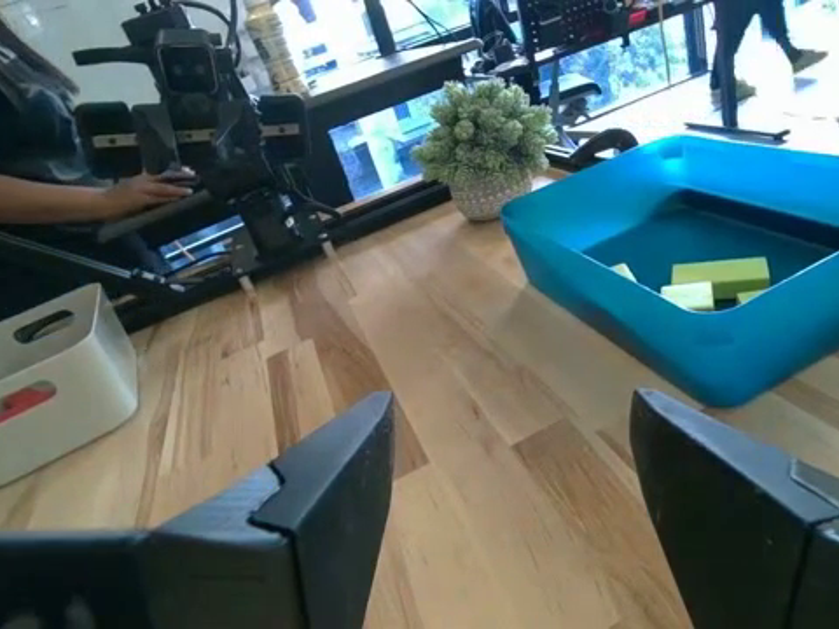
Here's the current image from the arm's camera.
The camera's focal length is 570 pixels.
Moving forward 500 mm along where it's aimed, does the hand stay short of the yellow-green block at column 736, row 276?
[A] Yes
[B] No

B

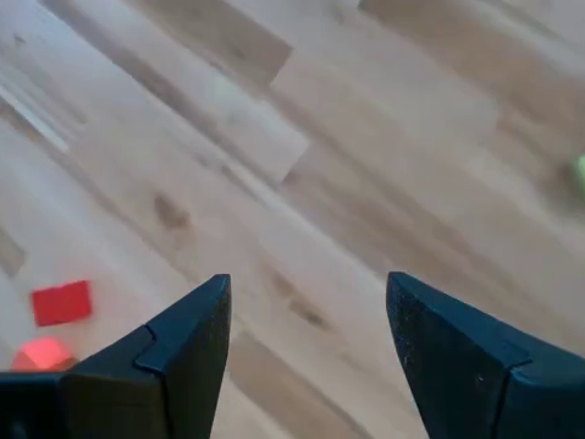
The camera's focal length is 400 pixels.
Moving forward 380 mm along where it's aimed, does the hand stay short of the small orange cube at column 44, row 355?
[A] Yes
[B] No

B

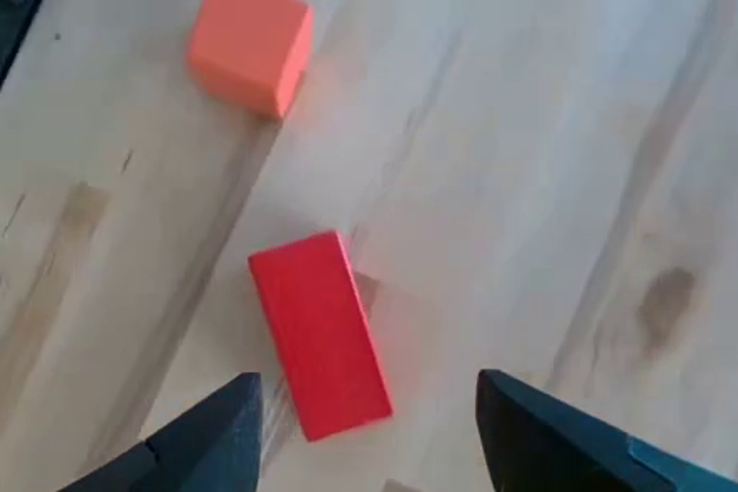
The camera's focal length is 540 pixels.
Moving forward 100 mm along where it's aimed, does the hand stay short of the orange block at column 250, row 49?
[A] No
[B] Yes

A

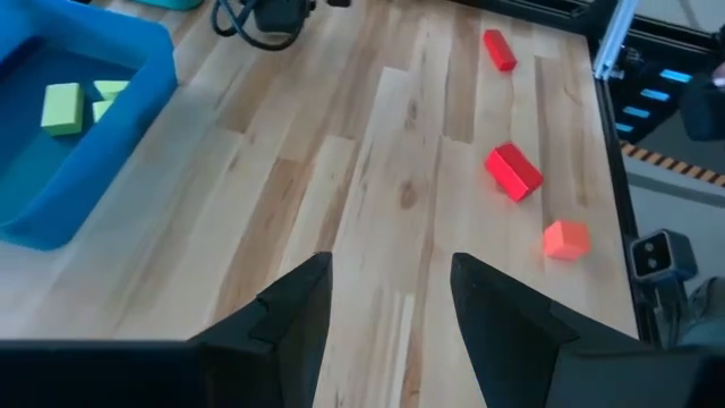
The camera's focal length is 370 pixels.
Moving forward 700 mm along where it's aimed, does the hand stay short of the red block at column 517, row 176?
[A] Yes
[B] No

B

